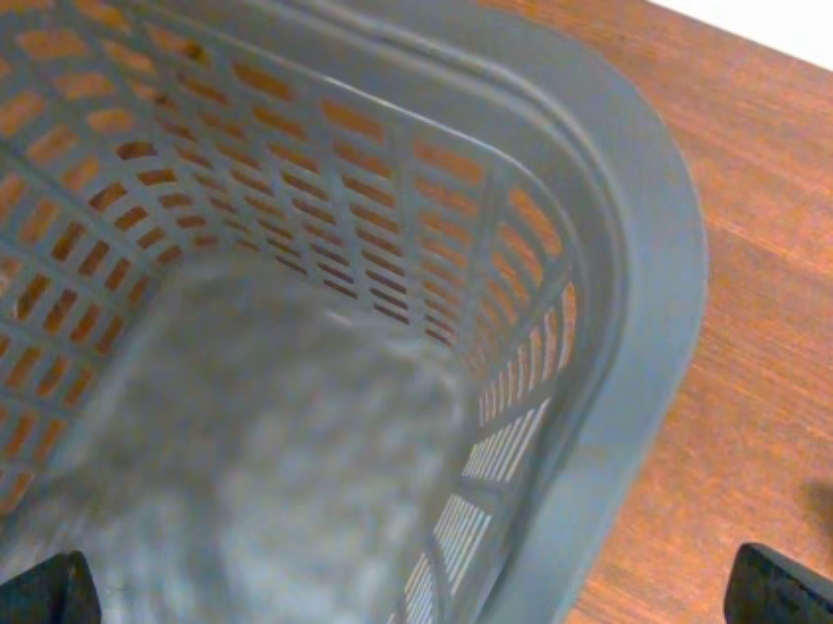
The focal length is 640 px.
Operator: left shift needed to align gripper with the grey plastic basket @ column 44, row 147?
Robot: Yes.
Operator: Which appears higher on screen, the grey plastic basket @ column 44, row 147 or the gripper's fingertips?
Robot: The grey plastic basket @ column 44, row 147.
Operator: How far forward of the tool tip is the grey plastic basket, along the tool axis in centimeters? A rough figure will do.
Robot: 24 cm.
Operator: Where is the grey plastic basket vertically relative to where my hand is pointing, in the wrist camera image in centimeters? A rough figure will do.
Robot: 3 cm up.
